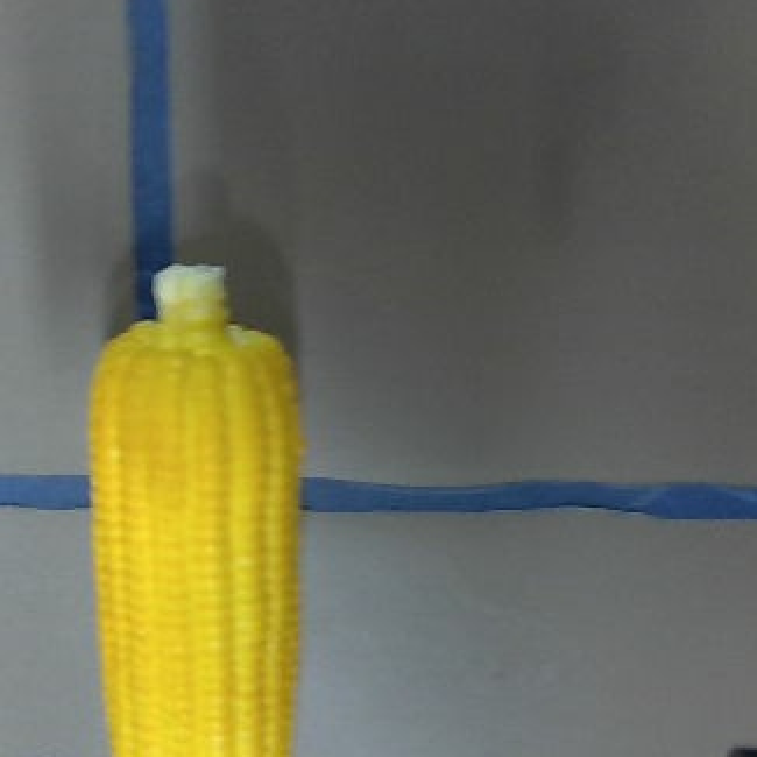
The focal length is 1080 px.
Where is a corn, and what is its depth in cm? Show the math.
Pixel: (196, 446)
Edges: (98, 606), (299, 606)
Size in the image = 299 - 98 = 201 px
Real size ≈ 4.9 cm
Distance = focal length * real size / size in the image = 1080 * 4.9 / 201 = 26.3 cm
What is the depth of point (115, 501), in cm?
25.1
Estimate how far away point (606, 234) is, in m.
0.281
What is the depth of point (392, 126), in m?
0.271
